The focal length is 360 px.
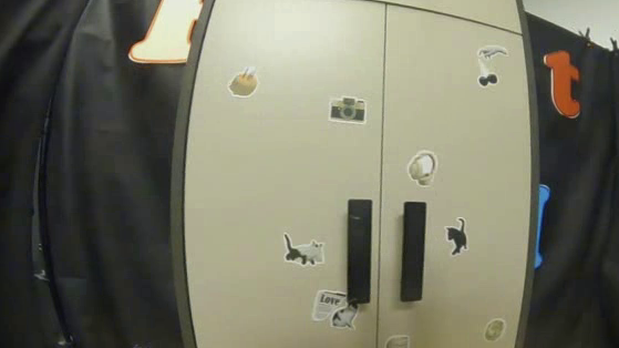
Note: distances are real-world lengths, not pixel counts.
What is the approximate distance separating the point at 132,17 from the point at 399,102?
28.41 inches

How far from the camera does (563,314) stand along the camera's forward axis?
78.2 centimetres

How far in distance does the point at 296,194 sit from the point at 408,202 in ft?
0.448

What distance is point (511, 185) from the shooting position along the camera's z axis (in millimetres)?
437

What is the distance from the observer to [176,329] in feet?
2.302

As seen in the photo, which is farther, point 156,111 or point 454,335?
point 156,111

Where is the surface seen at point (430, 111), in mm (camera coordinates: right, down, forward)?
(156, -97, 442)

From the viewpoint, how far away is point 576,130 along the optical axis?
0.818m

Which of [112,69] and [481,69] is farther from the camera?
[112,69]

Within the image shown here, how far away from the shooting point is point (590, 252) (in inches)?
31.28

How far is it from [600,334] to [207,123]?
125.9 cm

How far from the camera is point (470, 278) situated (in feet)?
1.391

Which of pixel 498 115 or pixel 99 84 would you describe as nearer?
pixel 498 115

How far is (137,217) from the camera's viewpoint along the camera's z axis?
0.708 meters

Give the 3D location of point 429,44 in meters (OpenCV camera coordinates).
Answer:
(0.160, -0.213, 0.455)

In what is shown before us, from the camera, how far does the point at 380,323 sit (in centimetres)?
41.0

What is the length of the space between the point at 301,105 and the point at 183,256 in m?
0.249

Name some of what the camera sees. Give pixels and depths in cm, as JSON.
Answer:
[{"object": "tall beige cabinet", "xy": [359, 188], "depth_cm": 41.8}]
